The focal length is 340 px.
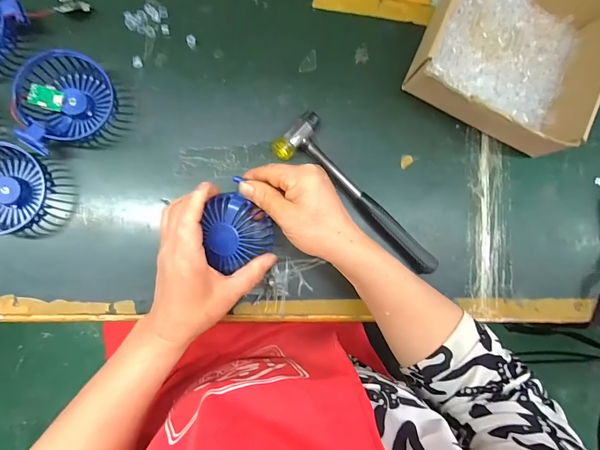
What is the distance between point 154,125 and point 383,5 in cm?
31.5

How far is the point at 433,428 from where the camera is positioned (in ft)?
0.910

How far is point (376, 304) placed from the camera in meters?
0.332

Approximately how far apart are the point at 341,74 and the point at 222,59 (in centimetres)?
14.1

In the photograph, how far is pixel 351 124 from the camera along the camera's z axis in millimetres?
415

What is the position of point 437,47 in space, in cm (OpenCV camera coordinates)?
(16.6, -21.4, 40.8)

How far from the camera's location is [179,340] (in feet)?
1.038

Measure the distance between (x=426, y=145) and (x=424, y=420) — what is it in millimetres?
301

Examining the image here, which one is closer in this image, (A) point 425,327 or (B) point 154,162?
(A) point 425,327

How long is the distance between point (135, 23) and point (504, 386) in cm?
52.3

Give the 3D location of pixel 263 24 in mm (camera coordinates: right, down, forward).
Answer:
(-43, -236, 397)

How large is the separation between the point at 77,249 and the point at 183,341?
159 mm

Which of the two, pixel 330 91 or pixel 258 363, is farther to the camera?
pixel 330 91

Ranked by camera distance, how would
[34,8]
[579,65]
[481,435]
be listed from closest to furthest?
[481,435] < [34,8] < [579,65]

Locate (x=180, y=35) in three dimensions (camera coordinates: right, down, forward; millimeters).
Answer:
(-136, -214, 381)

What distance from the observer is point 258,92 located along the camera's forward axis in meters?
0.393

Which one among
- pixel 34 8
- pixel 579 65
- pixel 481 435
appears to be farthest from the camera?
pixel 579 65

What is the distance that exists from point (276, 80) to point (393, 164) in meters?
0.174

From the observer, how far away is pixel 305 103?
0.403 metres

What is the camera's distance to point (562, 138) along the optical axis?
0.392m

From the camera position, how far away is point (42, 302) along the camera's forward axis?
349 millimetres

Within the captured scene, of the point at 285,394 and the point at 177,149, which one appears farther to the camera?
the point at 177,149

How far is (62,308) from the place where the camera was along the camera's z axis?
1.156ft
